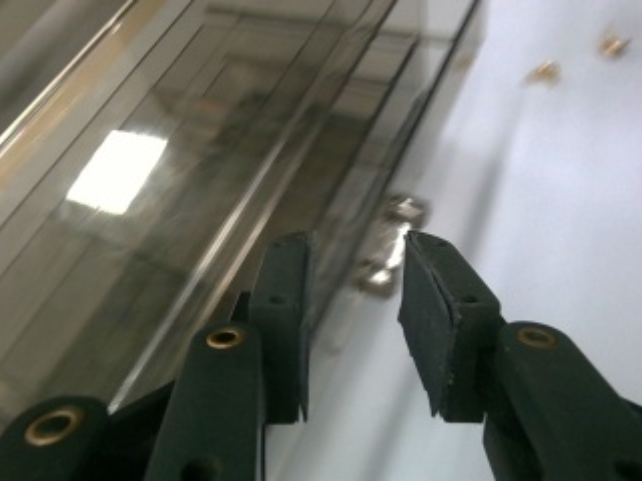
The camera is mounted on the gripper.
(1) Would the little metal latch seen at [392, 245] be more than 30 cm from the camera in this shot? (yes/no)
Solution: No
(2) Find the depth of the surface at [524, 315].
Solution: 20.3 cm
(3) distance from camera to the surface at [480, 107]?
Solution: 26.1 cm
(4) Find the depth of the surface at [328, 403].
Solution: 20.2 cm
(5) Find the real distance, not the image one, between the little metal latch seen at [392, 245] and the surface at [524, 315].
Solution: 7.1 cm
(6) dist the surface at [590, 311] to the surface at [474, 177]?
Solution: 8.8 cm
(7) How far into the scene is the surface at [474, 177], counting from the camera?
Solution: 24.1 cm
